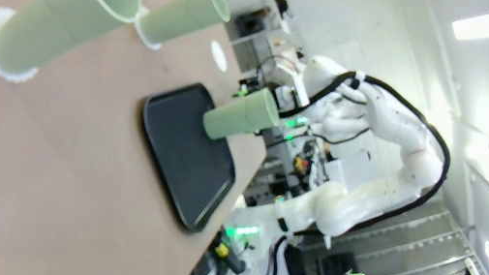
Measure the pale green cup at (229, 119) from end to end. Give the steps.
True span: about 17.0 cm
Edges: (204, 128), (275, 105)
Apparent span = sqrt((275 - 204)^2 + (128 - 105)^2) = 75 px
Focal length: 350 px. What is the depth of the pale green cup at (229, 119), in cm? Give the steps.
Depth = focal length * true span / apparent span = 350 * 17.0 / 75 = 79.3 cm
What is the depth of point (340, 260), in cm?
369.2
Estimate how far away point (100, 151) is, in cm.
46.7
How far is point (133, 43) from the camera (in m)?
0.611
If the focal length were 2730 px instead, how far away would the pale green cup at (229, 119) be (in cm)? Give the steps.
Depth = focal length * true span / apparent span = 2730 * 17.0 / 75 = 618.8 cm
